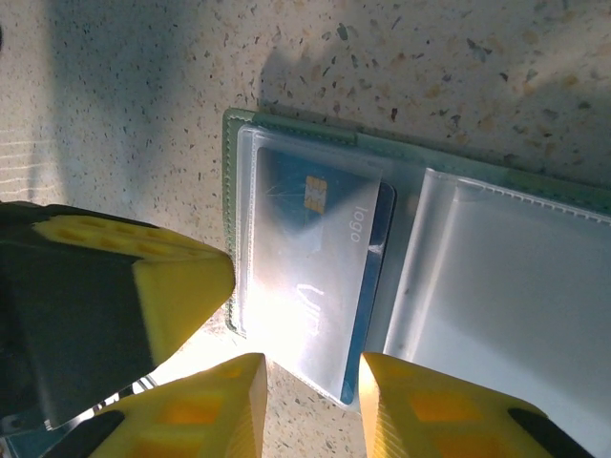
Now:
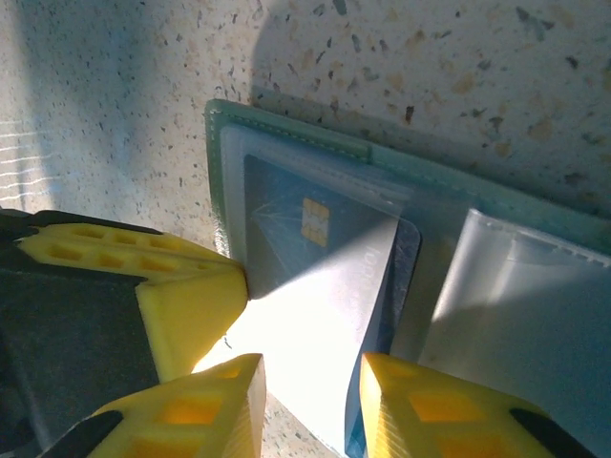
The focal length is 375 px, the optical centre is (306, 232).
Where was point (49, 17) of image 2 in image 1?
[82, 35]
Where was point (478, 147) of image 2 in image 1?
[444, 137]
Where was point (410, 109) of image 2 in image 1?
[395, 110]
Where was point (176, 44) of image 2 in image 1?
[203, 59]
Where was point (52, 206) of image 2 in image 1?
[63, 204]
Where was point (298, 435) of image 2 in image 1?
[297, 401]
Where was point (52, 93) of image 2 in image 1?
[77, 100]
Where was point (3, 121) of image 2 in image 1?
[19, 128]
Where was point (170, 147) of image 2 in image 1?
[191, 146]
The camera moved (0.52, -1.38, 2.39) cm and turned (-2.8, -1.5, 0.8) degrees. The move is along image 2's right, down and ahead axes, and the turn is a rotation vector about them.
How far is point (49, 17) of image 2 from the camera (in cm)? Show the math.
Same point in image 1: (82, 35)
Lens distortion: small
Without the rotation = (82, 35) rotated by (2.8, 1.5, -0.8) degrees = (86, 17)
Shift in x = 86 − 49 = 37 px
Pixels from centre = 86 − 306 = -220 px
Depth = (focal length × move right − pixels from centre × move ahead) / shift = (375 × 0.52 − (-220) × 2.39) / 37 = (195 − (-525.8)) / 37 = 720.8 / 37 = 19.5 cm
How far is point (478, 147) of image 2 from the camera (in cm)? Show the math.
Same point in image 1: (444, 137)
Lens distortion: small
Without the rotation = (444, 137) rotated by (2.8, 1.5, -0.8) degrees = (456, 114)
Shift in y = 114 − 147 = -33 px
Pixels from centre = 114 − 232 = -118 px
Depth = (focal length × move down − pixels from centre × move ahead) / shift = (375 × (-1.38) − (-118) × 2.39) / (-33) = (-517.5 − (-282.02)) / (-33) = -235.48 / (-33) = 7.1 cm
